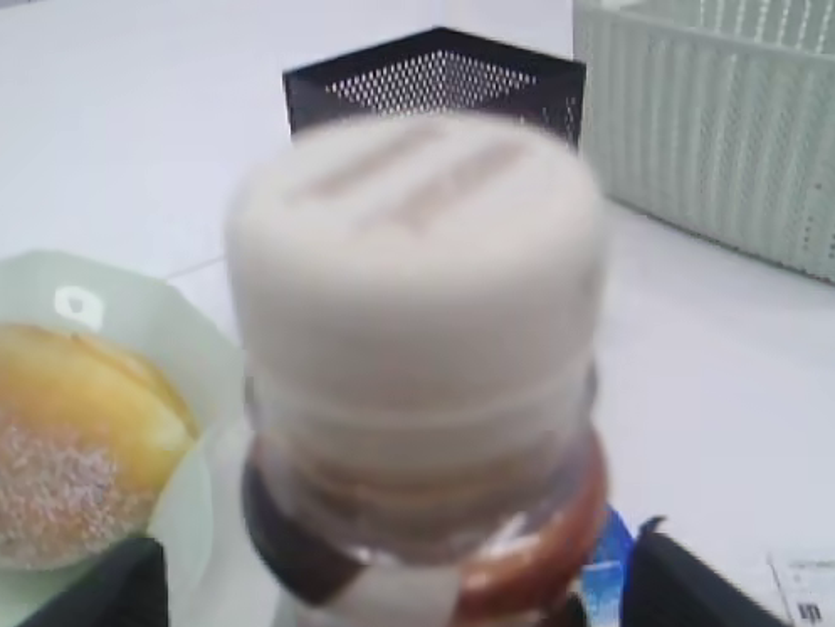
[request] A pointer held at the bread seen at (36, 437) should indicate the bottle seen at (435, 562). Which way in the image does it aim horizontally, right or left?
(A) left (B) right
[reply] B
[request] Which would a tape measure from the camera show a bigger reading for, the bread seen at (36, 437) or the bottle seen at (435, 562)?
(A) the bottle (B) the bread
[reply] B
[request] Which side of the bread seen at (36, 437) needs a block so the bottle seen at (435, 562) can't slide sideways into it, left or right, from the camera's view?
(A) left (B) right
[reply] B
[request] Would the bottle seen at (435, 562) need a longer hook than the bread seen at (36, 437) to pull it in to the camera?
(A) yes (B) no
[reply] B
